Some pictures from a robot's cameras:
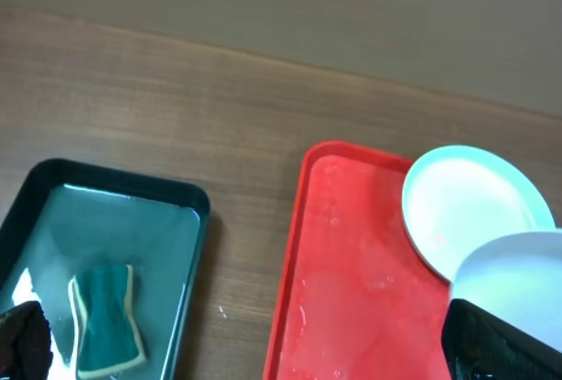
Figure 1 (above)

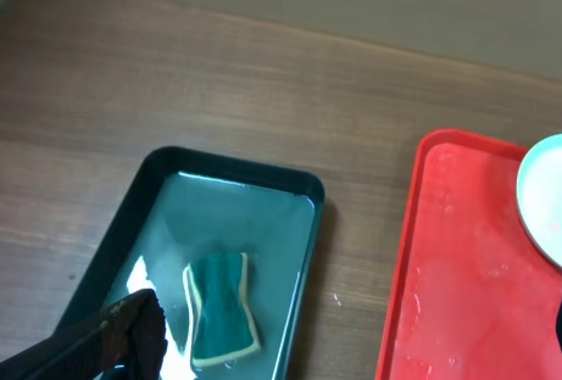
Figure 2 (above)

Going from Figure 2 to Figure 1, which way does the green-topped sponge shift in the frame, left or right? Left
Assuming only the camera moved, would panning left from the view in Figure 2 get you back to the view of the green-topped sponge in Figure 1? No
